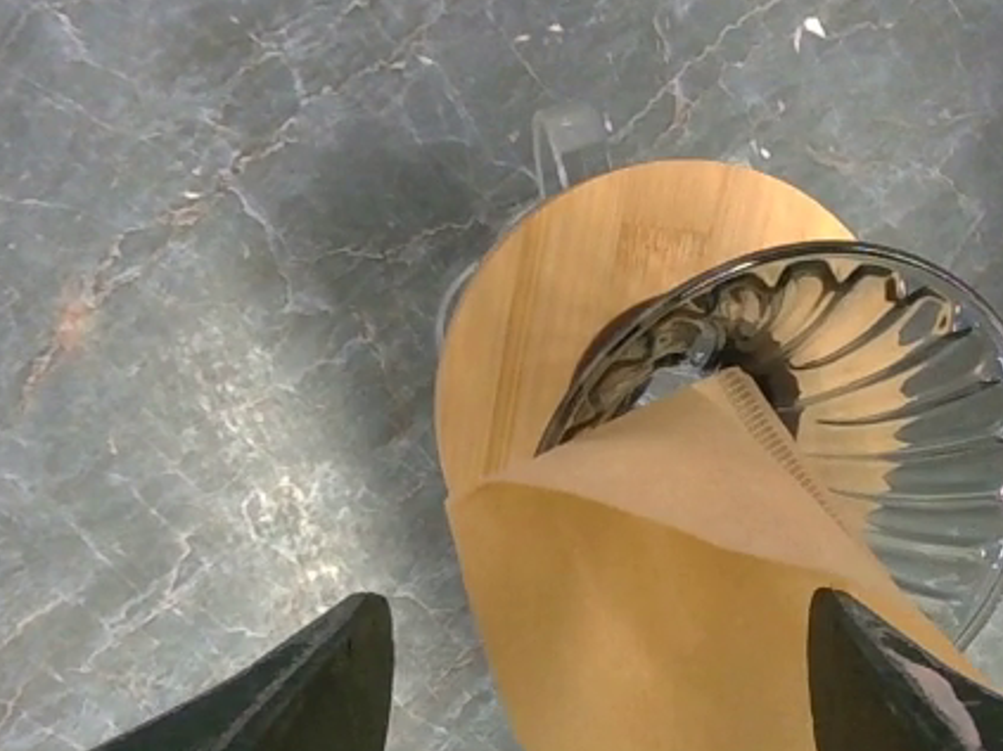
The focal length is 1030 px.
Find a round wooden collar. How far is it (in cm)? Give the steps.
Position in the image: (657, 219)
Endpoints: (436, 398), (764, 175)
Apparent span = √((764 - 436)² + (398 - 175)²) = 397 px
True span ≈ 9.3 cm
Depth = focal length · true span / apparent span = 1030 · 9.3 / 397 = 24.1 cm
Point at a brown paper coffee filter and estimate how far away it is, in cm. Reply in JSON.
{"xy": [617, 669], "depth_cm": 18.5}
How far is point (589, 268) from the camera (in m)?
0.24
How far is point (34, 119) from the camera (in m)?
0.28
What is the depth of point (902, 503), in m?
0.23
